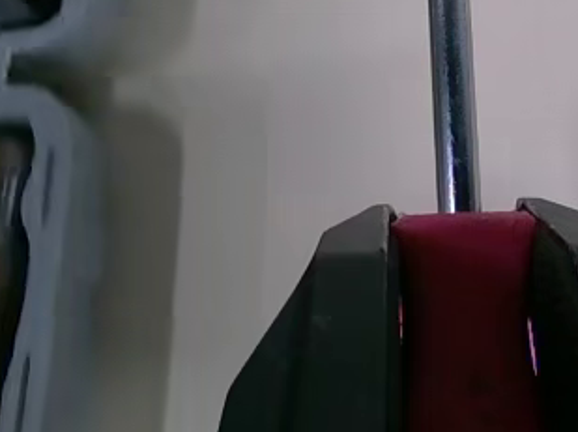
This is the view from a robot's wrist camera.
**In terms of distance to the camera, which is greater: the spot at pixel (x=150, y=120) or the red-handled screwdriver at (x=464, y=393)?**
the spot at pixel (x=150, y=120)

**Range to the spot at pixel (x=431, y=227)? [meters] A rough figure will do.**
about 0.09 meters

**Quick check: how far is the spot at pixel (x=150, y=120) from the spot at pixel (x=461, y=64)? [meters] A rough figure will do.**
about 0.09 meters

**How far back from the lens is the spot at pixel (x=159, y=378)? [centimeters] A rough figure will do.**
about 16 centimeters

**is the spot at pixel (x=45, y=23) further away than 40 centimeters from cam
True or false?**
false

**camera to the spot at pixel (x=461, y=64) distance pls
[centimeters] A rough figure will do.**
about 10 centimeters

